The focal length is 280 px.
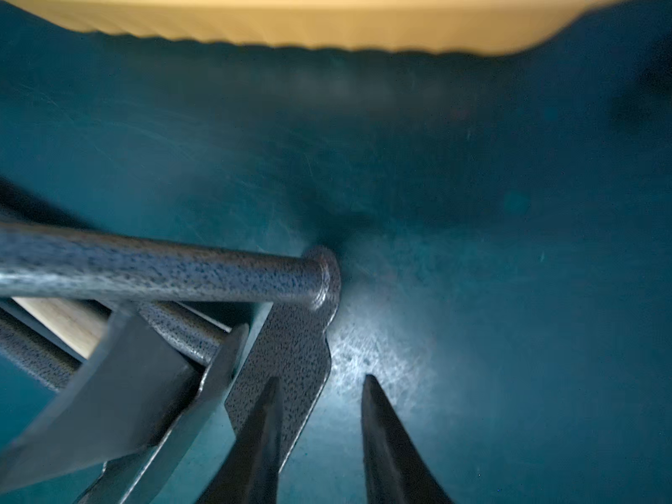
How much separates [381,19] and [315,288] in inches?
4.75

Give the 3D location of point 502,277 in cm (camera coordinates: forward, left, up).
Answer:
(17.1, -9.5, -1.4)

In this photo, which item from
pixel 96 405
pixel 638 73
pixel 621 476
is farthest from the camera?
pixel 621 476

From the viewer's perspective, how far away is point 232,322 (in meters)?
0.191

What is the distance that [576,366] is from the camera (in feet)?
0.564

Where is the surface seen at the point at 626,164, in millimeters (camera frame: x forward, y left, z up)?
(158, -150, 42)

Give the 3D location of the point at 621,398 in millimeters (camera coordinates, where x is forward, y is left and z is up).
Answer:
(171, -157, -75)

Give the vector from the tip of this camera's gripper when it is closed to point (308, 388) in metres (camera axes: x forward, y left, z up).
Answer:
(0.066, 0.009, -0.024)

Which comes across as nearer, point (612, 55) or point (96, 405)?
point (96, 405)

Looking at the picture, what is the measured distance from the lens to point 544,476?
0.593ft

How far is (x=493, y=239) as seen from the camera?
16.9 cm

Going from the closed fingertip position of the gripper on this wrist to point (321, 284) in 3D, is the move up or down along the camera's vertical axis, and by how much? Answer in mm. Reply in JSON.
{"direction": "up", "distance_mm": 32}

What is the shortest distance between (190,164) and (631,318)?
27.3cm

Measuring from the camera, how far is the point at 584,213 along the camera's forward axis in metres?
0.163

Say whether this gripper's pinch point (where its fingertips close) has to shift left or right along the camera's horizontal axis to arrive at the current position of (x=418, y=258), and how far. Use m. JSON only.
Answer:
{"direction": "right", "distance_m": 0.056}

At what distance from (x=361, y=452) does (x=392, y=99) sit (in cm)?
20.9

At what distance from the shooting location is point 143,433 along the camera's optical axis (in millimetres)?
132

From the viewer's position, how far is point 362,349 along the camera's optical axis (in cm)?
18.4

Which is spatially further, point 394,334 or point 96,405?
point 394,334

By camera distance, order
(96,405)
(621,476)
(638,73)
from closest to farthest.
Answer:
1. (96,405)
2. (638,73)
3. (621,476)

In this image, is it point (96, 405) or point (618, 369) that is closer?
point (96, 405)

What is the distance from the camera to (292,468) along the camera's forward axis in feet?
0.652

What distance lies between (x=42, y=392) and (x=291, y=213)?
257 mm

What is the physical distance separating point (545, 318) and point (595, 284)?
30mm

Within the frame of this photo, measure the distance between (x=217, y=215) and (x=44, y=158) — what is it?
0.149 meters

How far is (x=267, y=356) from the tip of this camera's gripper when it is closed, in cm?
8.8

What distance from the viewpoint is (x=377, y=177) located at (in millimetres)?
172
